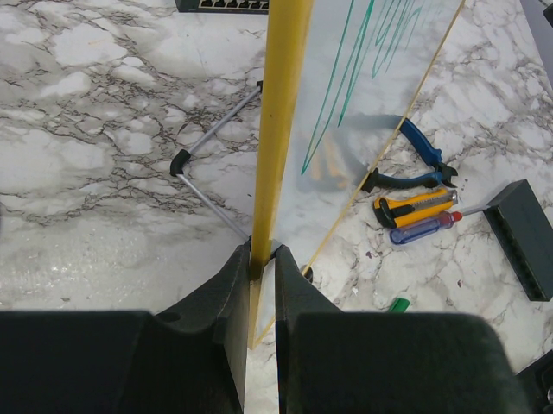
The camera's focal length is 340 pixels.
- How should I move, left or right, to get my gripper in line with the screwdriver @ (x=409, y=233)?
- Right for the screwdriver @ (x=409, y=233).
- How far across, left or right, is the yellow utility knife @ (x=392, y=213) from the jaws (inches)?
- 5.4in to the right.
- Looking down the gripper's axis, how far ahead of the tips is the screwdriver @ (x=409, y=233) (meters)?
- 0.156m forward.
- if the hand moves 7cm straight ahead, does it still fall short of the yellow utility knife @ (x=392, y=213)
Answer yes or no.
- Yes
